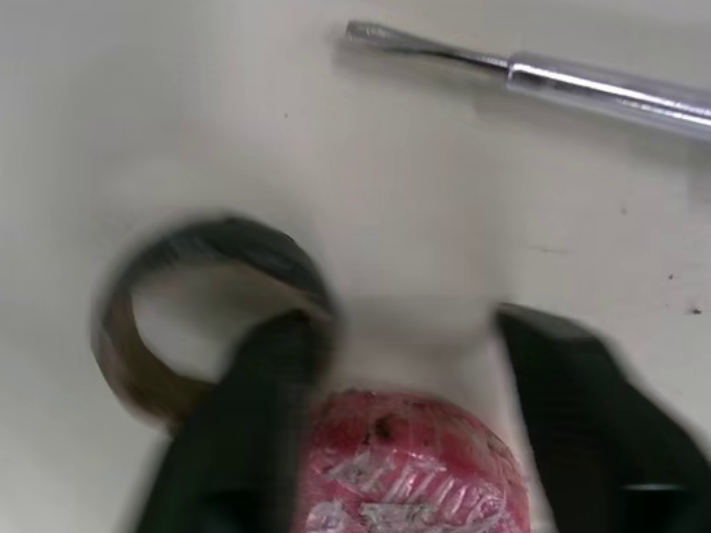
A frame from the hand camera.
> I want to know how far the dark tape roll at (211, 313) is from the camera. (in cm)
About 9.8cm
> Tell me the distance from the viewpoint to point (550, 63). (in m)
About 0.077m
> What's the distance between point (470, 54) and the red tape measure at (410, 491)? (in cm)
About 7.2cm
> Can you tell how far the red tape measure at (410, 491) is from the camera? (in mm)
About 94mm
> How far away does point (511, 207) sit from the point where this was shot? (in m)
About 0.088m
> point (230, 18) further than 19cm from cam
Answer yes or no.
No
